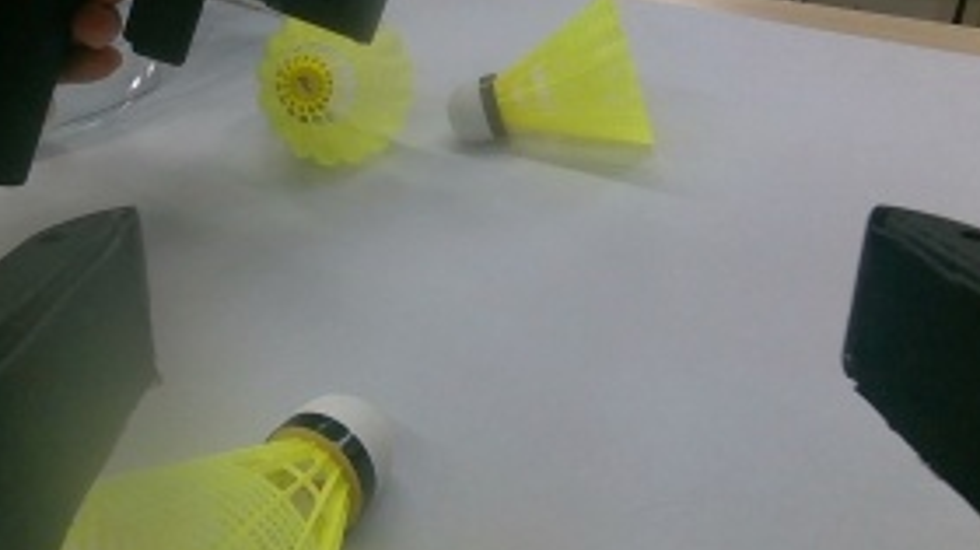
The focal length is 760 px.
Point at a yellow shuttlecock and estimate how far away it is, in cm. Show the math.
Position in the image: (568, 92)
Opposite edges: (452, 124), (635, 67)
Size in the image = √((635 − 452)² + (124 − 67)²) = 192 px
Actual size ≈ 7.9 cm
Distance from the camera = focal length × actual size ÷ size in the image = 760 × 7.9 ÷ 192 = 31.3 cm
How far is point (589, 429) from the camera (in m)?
0.192
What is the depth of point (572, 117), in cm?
29.8
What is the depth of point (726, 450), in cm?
18.4
